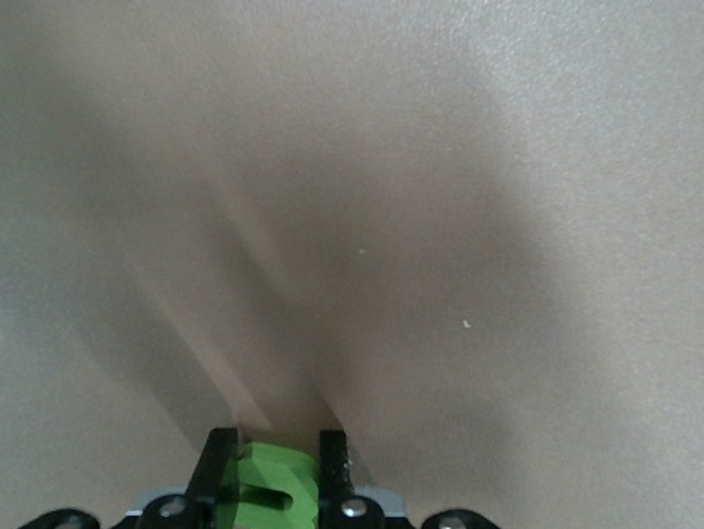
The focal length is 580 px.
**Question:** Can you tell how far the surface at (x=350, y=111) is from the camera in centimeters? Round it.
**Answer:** Looks like 13 cm.

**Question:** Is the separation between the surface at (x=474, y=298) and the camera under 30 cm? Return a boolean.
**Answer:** true

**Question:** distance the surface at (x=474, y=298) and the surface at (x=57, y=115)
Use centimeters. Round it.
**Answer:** Best guess: 11 cm.

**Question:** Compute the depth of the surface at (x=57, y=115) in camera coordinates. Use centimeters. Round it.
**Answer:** Looks like 14 cm.

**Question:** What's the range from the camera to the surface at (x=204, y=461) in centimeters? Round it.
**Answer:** That's 14 cm.

